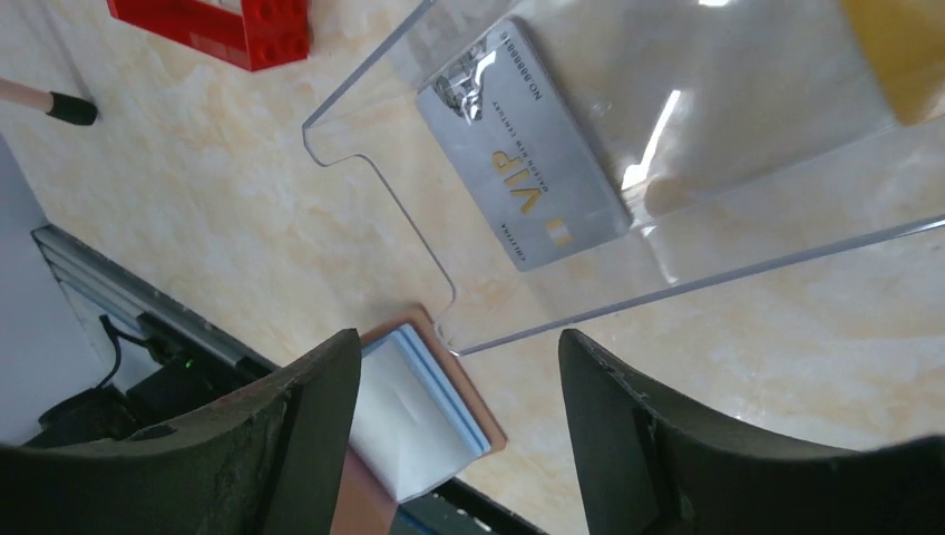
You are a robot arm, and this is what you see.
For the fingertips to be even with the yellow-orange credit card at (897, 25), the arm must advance 1.7 inches.
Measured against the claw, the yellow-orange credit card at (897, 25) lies right.
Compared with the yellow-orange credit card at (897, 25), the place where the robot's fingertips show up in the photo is lower.
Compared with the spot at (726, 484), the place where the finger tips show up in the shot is higher.
